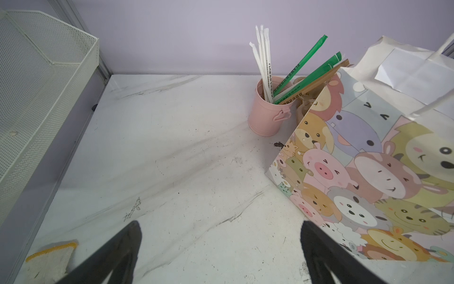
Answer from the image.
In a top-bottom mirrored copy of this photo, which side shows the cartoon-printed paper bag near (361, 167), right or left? right
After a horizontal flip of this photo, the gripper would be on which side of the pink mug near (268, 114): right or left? right
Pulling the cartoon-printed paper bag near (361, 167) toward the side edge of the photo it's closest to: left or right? right
